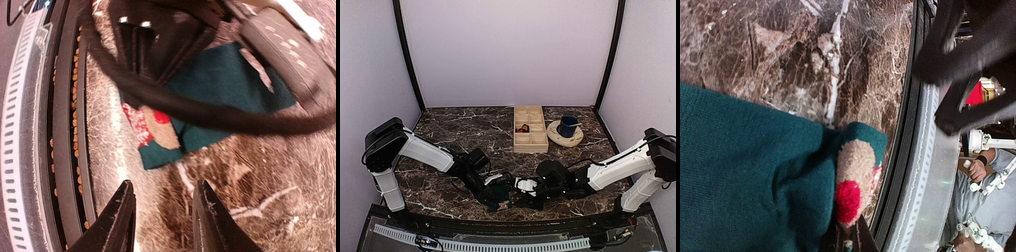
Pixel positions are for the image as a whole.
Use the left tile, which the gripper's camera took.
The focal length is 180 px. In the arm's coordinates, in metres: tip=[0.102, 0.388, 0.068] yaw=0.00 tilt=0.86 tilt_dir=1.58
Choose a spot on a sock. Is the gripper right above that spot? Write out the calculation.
Sock: pixel (225, 89)
Going straight down, the gripper lands at: (166, 182)
Error right in the picture ≈ 0.054 m
Error up in the picture ≈ 0.080 m
Picture right, in the arm's axes = (cos(yaw), sin(yaw)) = (cos(0.00), sin(0.00)) = (1.000, 0.000)
Picture up, in the arm's axes = (-sin(yaw), cos(yaw)) = (0.000, 1.000)
Move = error right × picture right + error up × picture up = 0.054 × (1.000, 0.000) + 0.080 × (0.000, 1.000) = (0.054, 0.080) m
New position = tip + move = (0.102, 0.388) + (0.054, 0.080) = (0.156, 0.468) m
Length of the move = √(0.054² + 0.080²) = 0.097 m
Lined up (within 0.02 m)? 0.097 ≥ 0.02, so no
